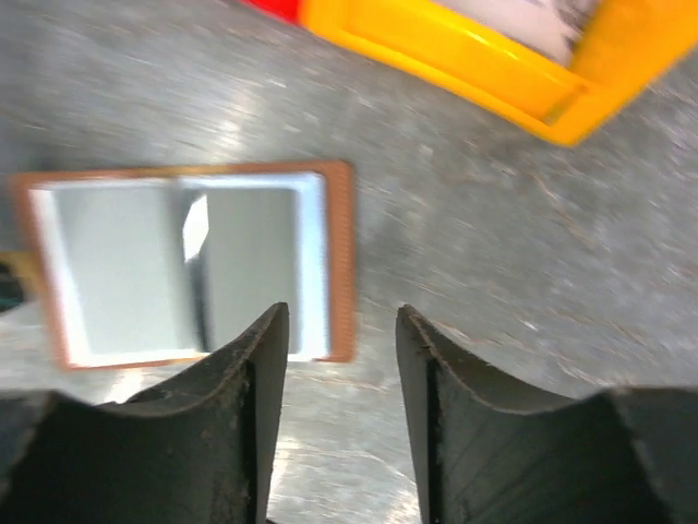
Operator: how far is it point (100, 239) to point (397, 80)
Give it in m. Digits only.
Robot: 0.161
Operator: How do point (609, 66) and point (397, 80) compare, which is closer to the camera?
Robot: point (609, 66)
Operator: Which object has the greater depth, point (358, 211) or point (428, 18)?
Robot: point (358, 211)
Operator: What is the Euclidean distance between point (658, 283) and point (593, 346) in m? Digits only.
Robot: 0.046
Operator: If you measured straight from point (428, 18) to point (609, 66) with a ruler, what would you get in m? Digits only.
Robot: 0.067
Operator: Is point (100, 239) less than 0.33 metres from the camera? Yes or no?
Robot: Yes.
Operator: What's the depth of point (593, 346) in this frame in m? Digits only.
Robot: 0.231
